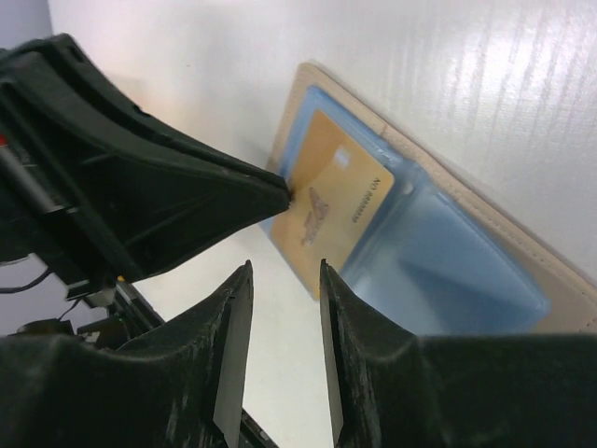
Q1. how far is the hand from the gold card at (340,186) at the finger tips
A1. About 5 centimetres.

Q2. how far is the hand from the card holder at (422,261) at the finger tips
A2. About 6 centimetres.

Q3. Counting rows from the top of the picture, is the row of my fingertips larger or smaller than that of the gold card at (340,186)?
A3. Larger.

